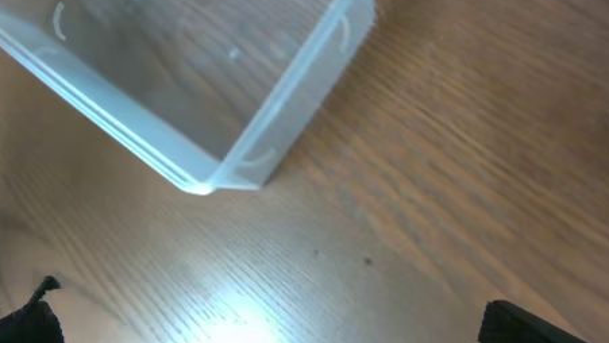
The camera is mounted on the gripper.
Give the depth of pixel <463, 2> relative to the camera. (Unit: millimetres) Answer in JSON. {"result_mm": 320}
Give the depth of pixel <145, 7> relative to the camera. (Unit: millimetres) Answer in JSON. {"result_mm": 386}
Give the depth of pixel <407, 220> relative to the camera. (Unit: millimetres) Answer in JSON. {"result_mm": 307}
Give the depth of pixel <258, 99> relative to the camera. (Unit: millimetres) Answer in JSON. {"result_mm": 346}
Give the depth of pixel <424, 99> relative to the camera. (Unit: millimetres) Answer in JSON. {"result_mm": 316}
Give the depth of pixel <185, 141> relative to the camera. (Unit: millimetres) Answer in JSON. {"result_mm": 354}
